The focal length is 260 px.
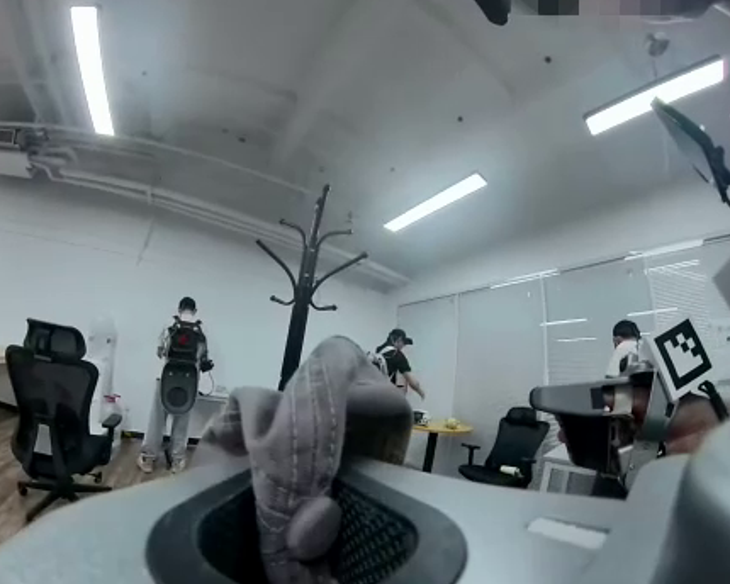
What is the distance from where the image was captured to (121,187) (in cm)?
190.6

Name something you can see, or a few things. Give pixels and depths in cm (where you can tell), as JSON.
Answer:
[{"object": "cap", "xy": [314, 459]}, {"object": "coat rack", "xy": [301, 297], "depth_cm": 80.6}]

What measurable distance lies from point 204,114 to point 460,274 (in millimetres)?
3842

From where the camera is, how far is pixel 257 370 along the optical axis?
2.96 meters

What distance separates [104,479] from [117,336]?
1632mm

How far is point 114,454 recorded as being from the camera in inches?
53.35

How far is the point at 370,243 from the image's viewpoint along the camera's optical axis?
167.15 inches

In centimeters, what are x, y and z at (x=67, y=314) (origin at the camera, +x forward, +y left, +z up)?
(159.2, 318.5, -13.9)

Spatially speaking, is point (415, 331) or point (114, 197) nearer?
point (114, 197)

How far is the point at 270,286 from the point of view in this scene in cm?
335.2

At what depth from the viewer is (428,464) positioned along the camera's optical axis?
246.0 centimetres

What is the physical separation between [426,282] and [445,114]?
7.635 feet

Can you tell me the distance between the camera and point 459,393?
10.223ft

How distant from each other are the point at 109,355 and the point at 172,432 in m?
1.24

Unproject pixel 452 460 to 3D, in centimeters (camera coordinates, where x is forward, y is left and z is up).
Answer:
(279.4, -117.5, -201.1)

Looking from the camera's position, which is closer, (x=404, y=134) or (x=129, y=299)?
(x=129, y=299)

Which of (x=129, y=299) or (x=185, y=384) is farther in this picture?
(x=129, y=299)

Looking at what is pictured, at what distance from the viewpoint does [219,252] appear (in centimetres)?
298.3
